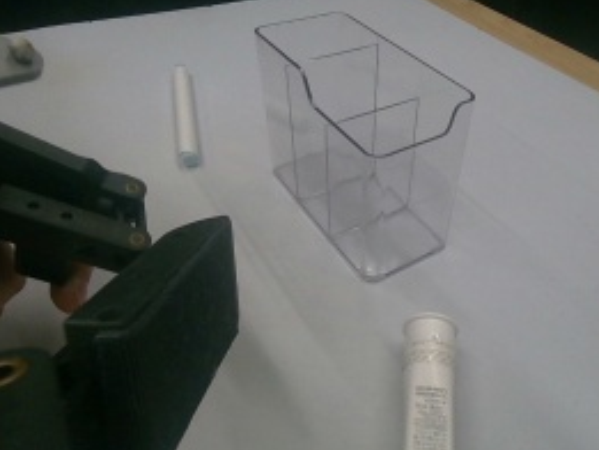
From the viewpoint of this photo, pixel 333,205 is 277 millimeters away.
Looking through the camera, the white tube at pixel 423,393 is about 204 millimeters away.
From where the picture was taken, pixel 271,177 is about 354 millimeters away.
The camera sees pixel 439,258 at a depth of 289 millimeters.
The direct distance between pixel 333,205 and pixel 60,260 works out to 136 millimeters.
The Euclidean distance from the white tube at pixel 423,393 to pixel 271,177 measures 195 millimeters.
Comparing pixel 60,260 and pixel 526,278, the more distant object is pixel 526,278.
